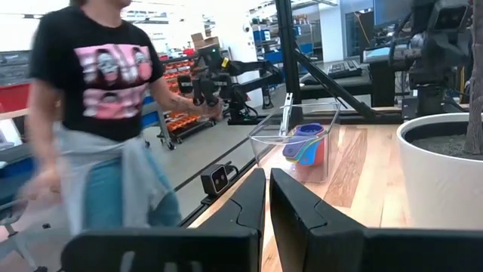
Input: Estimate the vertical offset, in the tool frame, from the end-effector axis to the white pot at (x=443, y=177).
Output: Down: 6 cm.
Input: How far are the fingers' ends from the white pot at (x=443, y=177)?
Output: About 20 cm.
